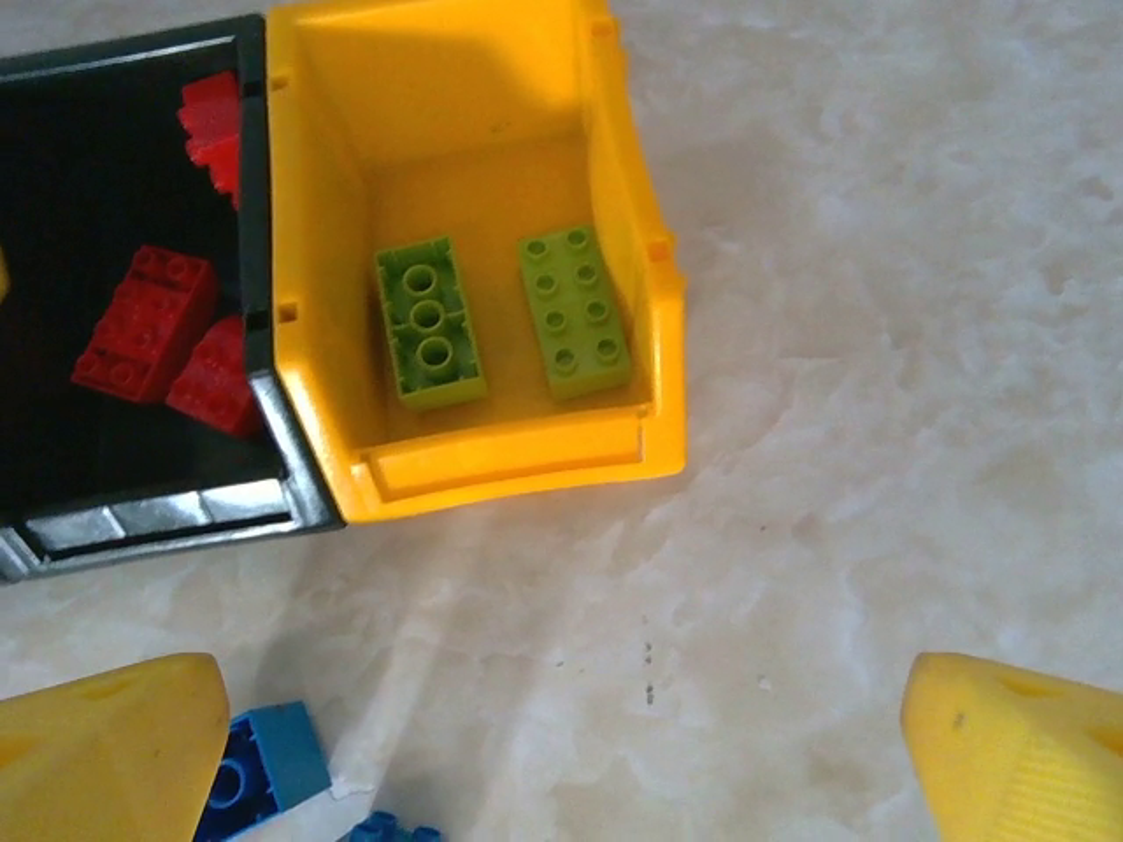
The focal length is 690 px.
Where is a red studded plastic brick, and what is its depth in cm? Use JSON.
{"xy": [150, 328], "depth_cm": 27.1}
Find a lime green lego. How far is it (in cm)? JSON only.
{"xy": [567, 281], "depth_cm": 26.9}
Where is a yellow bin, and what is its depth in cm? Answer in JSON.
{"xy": [465, 121], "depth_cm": 29.5}
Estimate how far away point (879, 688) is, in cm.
24.0
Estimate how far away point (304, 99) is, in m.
0.239
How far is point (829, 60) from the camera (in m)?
0.318
